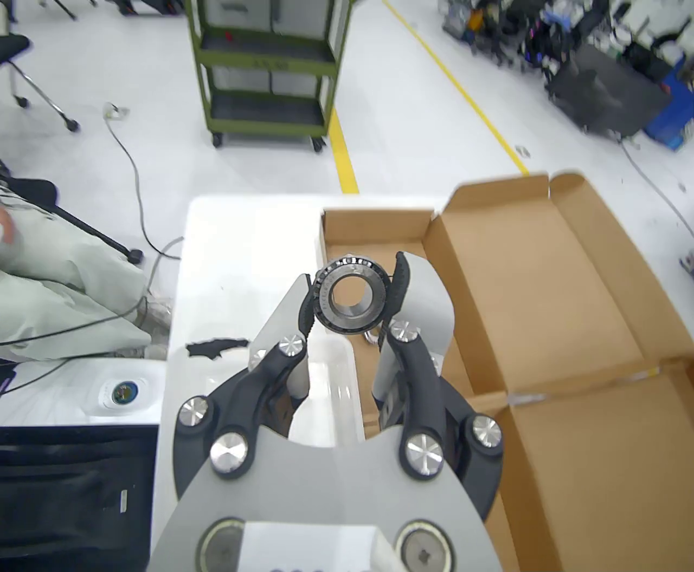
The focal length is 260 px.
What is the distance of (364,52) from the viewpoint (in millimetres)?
2331

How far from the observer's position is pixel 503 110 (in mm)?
2321

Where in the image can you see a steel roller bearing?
[350,298]

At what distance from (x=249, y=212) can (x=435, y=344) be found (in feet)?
1.54

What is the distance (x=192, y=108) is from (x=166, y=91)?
254 millimetres

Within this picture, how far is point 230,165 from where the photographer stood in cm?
135.4

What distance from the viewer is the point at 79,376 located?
510 mm

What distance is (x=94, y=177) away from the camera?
3.807 ft

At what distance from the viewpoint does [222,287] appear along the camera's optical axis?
0.41m

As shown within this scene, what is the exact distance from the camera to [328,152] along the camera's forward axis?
1534mm

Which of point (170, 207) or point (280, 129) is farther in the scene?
point (280, 129)

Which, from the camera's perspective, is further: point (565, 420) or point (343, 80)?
point (343, 80)

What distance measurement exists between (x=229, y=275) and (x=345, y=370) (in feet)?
0.81

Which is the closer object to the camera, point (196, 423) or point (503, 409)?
point (196, 423)

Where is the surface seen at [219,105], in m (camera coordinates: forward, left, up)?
(1.357, 0.636, 0.893)

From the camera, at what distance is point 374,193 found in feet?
4.67

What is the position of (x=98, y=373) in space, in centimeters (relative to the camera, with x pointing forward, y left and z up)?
(52.0, 50.5, -21.4)

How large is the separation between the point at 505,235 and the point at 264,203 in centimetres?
43.9
